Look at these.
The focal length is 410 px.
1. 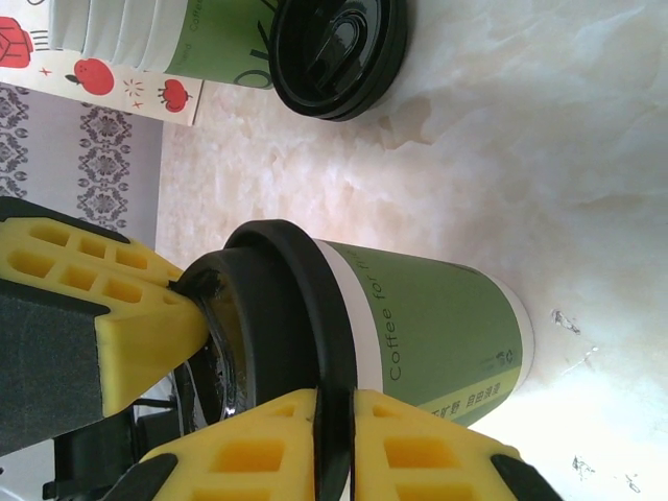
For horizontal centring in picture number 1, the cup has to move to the right.
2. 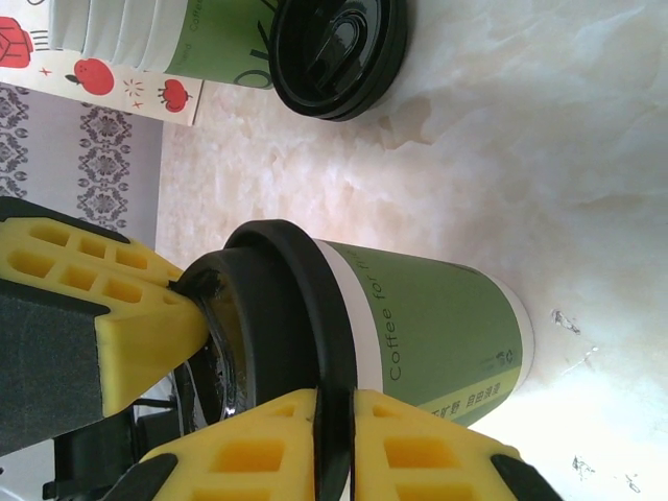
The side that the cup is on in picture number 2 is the left.
